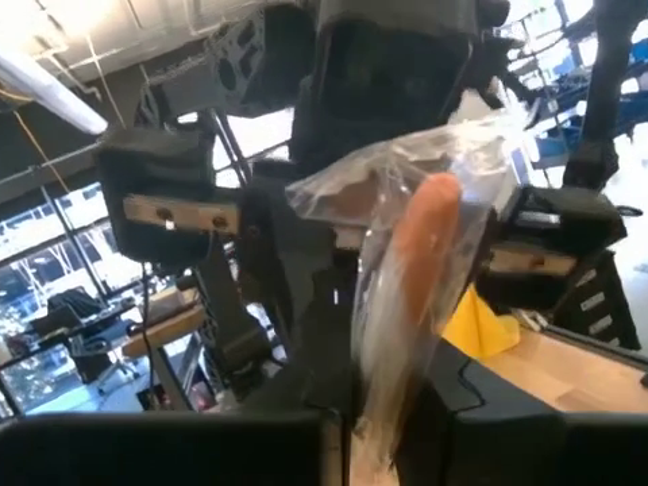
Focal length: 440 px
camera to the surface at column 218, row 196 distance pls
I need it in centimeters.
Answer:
About 15.6 centimeters from the camera.
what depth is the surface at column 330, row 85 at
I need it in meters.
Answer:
About 0.143 meters from the camera.
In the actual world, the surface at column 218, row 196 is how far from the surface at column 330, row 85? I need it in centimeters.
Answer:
Estimated: 5.4 centimeters.
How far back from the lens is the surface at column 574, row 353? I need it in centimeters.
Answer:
I'd say 47.4 centimeters.
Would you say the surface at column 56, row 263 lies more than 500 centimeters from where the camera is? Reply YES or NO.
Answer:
NO
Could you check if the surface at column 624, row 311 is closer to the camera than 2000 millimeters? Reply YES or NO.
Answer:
YES
